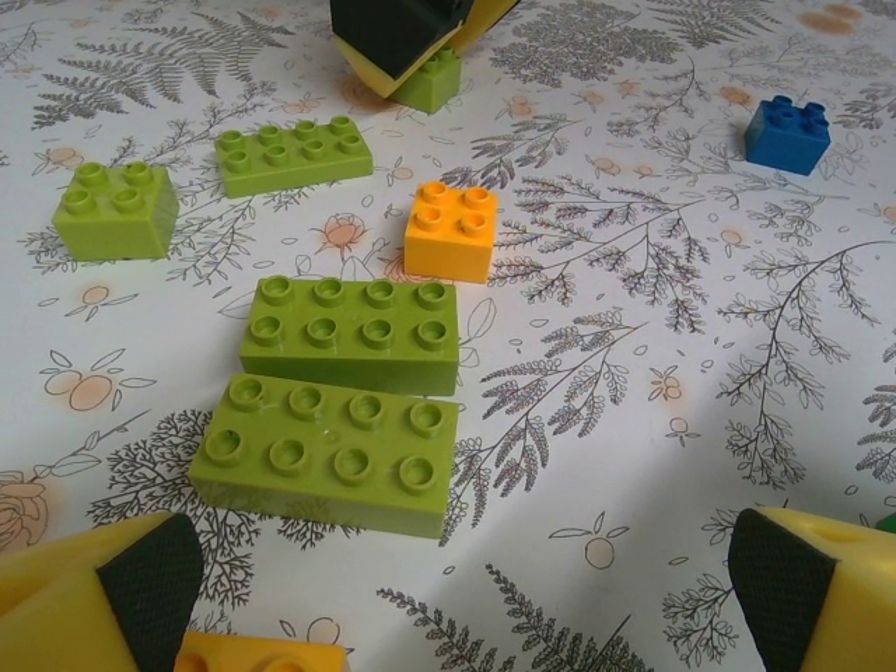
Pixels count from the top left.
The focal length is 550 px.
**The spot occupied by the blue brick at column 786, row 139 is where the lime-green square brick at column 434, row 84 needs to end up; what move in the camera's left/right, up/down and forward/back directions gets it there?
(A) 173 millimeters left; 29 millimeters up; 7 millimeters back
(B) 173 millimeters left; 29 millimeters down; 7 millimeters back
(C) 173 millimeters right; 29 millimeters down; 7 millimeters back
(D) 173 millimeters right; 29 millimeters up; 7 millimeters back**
C

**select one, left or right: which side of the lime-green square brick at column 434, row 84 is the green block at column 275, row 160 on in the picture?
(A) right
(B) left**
B

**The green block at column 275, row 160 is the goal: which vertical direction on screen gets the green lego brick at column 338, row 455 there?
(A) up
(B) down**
A

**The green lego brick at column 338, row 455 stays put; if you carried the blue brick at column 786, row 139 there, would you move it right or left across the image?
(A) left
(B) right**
A

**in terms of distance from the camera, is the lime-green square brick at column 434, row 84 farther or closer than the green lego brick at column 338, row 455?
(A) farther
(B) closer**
A

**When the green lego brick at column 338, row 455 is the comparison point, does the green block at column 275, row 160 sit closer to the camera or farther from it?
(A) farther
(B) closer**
A

